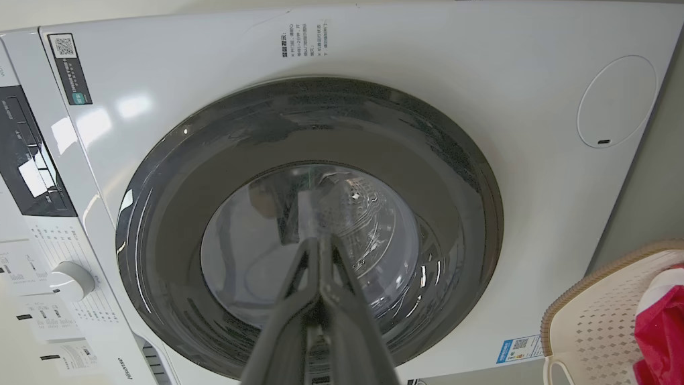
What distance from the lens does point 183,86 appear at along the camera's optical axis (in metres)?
0.27

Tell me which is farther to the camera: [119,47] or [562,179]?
[562,179]

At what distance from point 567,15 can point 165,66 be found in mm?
341

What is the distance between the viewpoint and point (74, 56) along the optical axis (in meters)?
0.25

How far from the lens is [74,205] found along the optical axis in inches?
12.04

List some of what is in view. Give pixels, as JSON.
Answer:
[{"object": "basket", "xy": [591, 323]}]

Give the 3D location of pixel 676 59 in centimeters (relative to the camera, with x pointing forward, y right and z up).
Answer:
(31.2, 31.4, 12.5)

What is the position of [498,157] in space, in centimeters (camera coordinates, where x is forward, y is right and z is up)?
(33.5, 15.4, 3.4)

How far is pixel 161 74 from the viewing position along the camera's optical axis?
26.8 cm

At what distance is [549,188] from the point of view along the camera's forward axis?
359 millimetres

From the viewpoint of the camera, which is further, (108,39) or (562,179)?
(562,179)

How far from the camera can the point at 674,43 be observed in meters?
0.30

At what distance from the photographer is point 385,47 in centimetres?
27.8

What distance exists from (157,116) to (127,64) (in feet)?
0.16

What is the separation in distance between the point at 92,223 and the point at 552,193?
484 mm

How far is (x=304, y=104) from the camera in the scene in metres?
0.26

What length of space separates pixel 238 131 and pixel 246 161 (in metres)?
0.03
